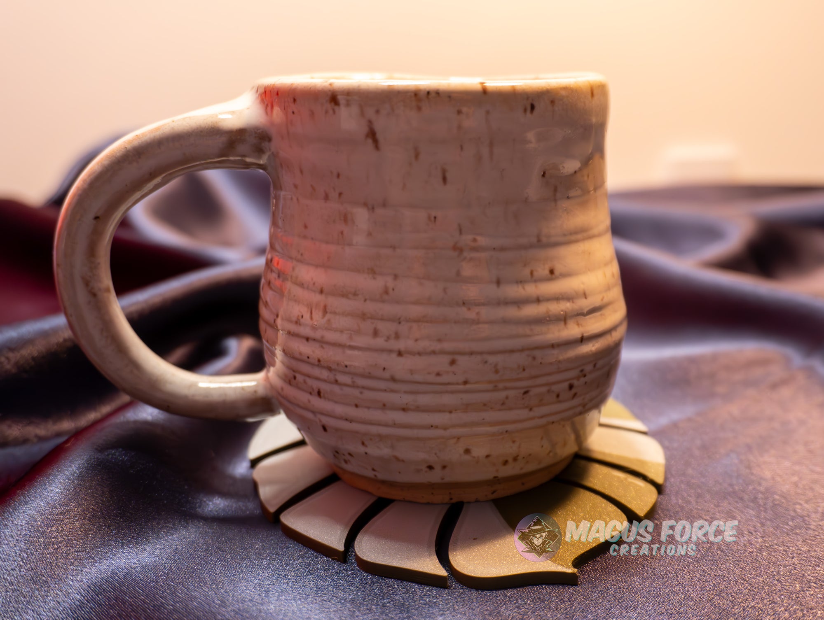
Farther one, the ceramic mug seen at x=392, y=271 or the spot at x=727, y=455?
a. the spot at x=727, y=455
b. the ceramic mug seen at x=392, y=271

a. the spot at x=727, y=455

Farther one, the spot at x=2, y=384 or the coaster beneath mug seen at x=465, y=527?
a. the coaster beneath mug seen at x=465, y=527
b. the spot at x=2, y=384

b. the spot at x=2, y=384

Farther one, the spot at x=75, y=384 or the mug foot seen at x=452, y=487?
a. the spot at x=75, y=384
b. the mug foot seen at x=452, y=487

a. the spot at x=75, y=384

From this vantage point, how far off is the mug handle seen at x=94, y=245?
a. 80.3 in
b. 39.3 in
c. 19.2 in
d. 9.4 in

d. 9.4 in

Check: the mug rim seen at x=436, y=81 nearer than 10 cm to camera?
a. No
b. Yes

a. No

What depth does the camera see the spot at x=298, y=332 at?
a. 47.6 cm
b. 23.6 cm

b. 23.6 cm

